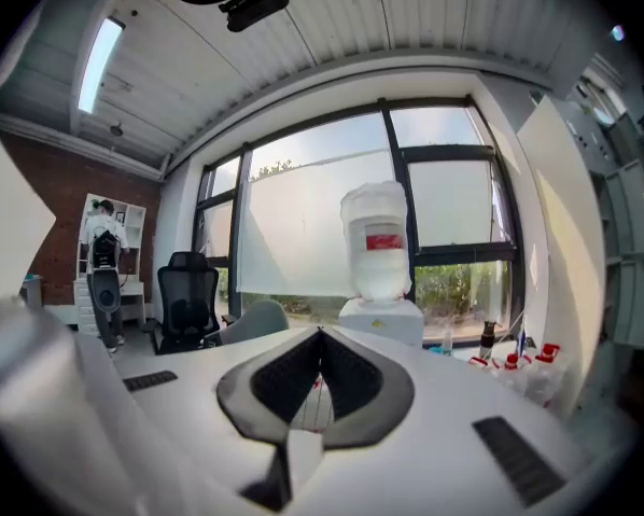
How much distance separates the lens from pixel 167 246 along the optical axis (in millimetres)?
1787

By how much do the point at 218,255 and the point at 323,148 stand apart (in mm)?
1782

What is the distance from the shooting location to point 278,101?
48.17 inches

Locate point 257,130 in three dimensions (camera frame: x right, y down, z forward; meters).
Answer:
(-0.756, -1.502, 1.528)

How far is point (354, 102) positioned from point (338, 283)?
5.721 ft

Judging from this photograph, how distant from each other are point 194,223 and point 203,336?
169.6 centimetres

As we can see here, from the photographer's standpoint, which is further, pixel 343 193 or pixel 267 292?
pixel 267 292

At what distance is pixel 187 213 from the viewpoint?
6.070ft

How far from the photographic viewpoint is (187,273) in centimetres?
115.4

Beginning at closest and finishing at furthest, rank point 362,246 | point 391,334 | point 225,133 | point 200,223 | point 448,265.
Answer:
point 391,334 < point 362,246 < point 448,265 < point 225,133 < point 200,223

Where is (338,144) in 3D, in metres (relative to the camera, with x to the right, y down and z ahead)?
(0.166, -1.082, 1.351)

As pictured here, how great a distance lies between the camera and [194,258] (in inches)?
47.29

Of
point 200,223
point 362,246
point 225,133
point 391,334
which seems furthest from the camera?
point 200,223

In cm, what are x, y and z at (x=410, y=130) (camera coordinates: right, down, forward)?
(80.7, -112.8, 111.2)

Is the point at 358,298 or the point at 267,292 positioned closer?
the point at 358,298

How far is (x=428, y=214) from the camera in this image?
1065 mm

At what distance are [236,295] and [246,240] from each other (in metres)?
0.618

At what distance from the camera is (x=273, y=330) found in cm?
92.4

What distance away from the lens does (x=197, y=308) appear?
113.3 centimetres

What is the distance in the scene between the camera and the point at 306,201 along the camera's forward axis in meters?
1.436

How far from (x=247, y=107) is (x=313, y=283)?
1.990 metres

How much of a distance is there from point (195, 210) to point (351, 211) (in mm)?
2447
